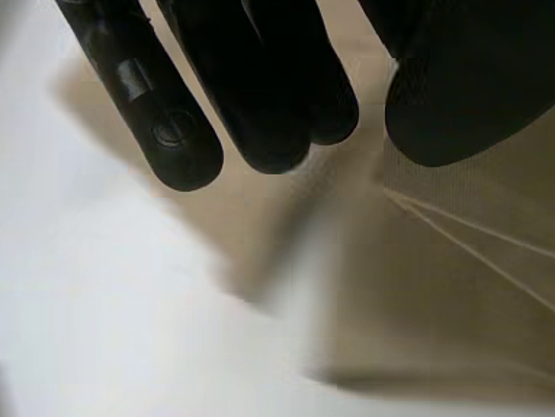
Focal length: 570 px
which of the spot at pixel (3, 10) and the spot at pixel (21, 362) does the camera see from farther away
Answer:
spot at pixel (3, 10)
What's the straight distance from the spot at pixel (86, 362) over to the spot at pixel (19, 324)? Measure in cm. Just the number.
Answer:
10.3
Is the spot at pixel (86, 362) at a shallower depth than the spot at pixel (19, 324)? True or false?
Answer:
True.
